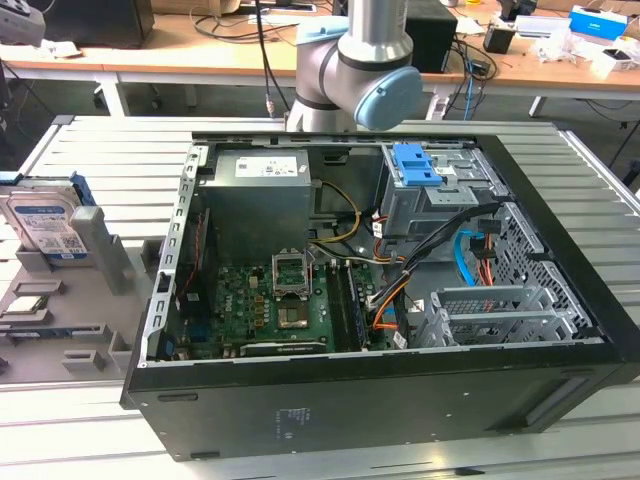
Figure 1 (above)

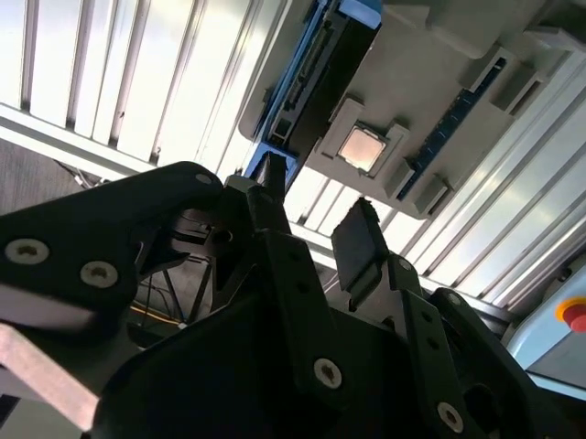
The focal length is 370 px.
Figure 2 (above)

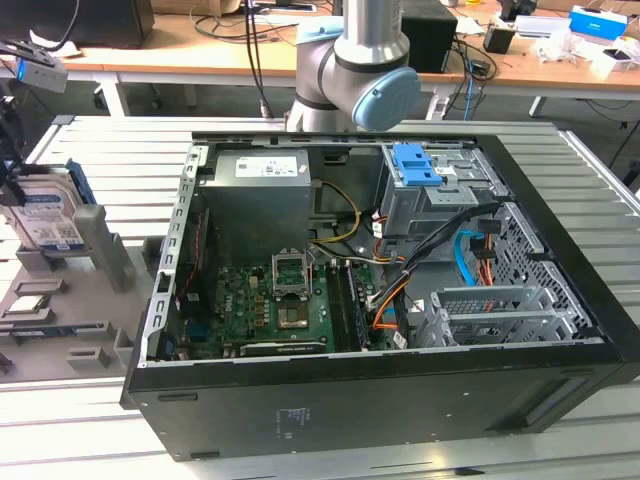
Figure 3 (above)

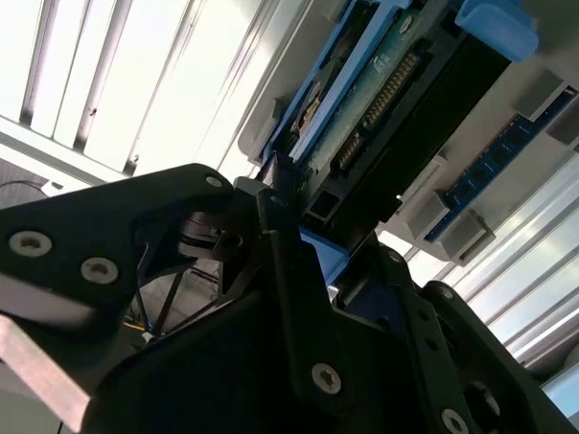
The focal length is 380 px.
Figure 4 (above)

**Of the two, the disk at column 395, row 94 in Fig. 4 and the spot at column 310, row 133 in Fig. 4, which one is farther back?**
the spot at column 310, row 133 in Fig. 4

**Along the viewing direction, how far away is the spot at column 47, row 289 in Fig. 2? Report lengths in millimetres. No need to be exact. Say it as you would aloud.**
fifty-nine millimetres

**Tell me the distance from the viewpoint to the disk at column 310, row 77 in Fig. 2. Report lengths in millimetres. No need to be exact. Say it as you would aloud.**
one hundred sixty-one millimetres

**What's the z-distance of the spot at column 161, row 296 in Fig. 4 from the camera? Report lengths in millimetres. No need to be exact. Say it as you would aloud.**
one thousand four hundred forty-nine millimetres

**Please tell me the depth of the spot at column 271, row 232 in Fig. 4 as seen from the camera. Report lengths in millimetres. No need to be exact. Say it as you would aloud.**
ninety-six millimetres

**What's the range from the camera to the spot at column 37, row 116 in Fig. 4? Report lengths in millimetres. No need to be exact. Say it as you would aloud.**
two hundred seventy-seven millimetres

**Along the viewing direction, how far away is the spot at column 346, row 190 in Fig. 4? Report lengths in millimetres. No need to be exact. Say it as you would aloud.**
one hundred nineteen millimetres

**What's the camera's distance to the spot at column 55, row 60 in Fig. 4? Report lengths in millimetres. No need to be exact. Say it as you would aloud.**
two hundred fifty-six millimetres

